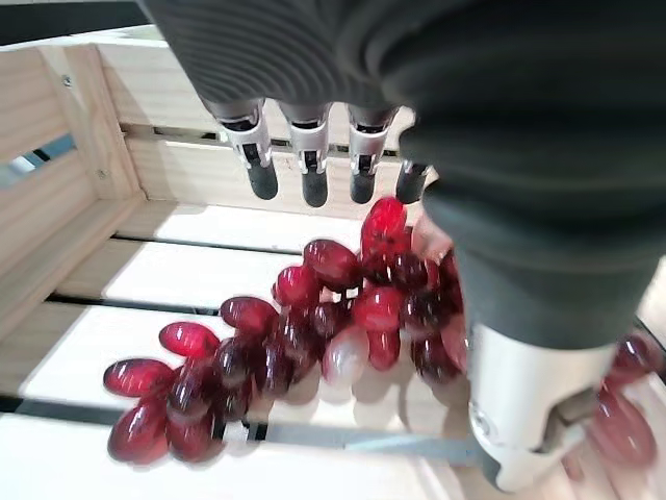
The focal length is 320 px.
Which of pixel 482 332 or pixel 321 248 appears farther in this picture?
pixel 321 248

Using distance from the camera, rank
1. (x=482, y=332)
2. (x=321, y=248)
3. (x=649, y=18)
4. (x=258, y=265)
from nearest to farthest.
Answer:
(x=649, y=18) → (x=482, y=332) → (x=321, y=248) → (x=258, y=265)

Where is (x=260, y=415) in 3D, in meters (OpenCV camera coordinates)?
(-0.040, 0.073, 0.166)

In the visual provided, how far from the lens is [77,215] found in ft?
0.945

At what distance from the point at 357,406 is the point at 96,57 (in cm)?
35.2

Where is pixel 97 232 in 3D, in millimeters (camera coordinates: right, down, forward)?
(-204, -32, 276)

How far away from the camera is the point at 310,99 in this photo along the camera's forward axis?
0.078 m

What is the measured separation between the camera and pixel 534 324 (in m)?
0.061

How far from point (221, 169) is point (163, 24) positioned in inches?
11.06

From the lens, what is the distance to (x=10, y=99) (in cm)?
22.6

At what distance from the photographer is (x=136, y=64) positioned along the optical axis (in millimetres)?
289

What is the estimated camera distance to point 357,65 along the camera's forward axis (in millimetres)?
61

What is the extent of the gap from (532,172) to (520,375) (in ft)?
0.137

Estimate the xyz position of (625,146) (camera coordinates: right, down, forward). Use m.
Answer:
(0.038, -0.017, 0.043)

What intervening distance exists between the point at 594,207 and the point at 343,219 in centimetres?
29.6

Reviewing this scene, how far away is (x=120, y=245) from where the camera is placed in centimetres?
28.1

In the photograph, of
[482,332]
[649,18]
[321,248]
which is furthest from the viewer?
[321,248]

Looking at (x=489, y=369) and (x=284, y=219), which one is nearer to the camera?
(x=489, y=369)

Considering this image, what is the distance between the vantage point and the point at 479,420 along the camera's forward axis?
0.259 feet

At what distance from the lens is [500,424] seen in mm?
75

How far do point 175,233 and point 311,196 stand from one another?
0.192 meters

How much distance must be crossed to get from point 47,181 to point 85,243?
56mm

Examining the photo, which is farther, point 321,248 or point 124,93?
point 124,93
